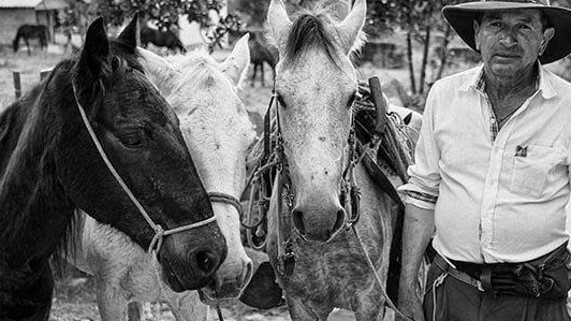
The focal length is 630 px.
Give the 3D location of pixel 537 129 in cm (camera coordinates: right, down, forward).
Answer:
(89, -11, 220)

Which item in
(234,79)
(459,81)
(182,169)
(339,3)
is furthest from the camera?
(339,3)

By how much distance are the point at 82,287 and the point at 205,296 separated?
3180 millimetres

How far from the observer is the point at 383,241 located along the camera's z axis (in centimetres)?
311

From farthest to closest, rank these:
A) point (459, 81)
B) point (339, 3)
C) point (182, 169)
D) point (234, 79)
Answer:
point (339, 3), point (234, 79), point (459, 81), point (182, 169)

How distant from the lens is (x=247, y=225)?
3.31 m

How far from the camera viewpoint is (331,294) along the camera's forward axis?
3.11m

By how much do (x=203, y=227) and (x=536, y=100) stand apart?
126 cm

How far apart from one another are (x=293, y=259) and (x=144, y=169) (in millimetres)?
1219

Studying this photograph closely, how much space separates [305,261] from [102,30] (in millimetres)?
1574

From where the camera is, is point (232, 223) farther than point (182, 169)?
Yes

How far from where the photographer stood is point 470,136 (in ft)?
7.61

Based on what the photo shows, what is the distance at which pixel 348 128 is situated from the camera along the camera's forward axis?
8.72ft

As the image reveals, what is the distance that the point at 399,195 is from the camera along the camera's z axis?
317 cm

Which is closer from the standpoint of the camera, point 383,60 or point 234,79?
point 234,79

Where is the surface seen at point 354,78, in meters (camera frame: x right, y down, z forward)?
(0.30, -0.35, 2.72)

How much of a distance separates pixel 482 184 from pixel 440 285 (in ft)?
1.54

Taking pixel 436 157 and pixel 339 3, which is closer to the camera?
pixel 436 157

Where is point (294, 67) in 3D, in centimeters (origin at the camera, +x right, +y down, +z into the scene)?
(4, -40, 269)

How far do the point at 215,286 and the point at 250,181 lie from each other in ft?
3.64

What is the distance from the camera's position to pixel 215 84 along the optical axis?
8.89 feet

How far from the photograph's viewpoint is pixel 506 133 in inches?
88.1

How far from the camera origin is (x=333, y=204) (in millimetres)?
2435
